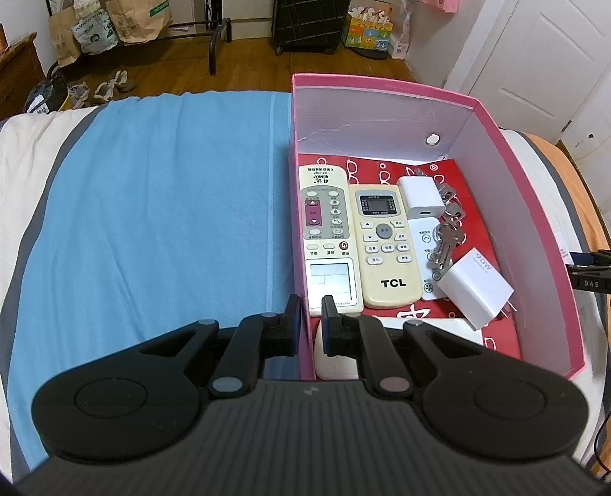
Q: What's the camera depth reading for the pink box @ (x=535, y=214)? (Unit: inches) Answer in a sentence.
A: The pink box @ (x=535, y=214) appears at a camera distance of 7.6 in.
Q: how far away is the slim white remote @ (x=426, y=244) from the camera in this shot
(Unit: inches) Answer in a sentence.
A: The slim white remote @ (x=426, y=244) is at a depth of 10.2 in.
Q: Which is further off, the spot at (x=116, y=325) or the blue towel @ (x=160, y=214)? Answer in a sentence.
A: Depth comparison of the spot at (x=116, y=325) and the blue towel @ (x=160, y=214): the farther is the blue towel @ (x=160, y=214).
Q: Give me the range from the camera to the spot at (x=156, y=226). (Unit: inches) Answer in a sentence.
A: The range from the camera to the spot at (x=156, y=226) is 10.5 in.
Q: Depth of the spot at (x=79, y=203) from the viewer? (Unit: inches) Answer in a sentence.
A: The spot at (x=79, y=203) has a depth from the camera of 10.4 in.
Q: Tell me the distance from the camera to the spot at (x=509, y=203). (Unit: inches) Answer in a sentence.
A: The spot at (x=509, y=203) lies at roughly 8.9 in from the camera.
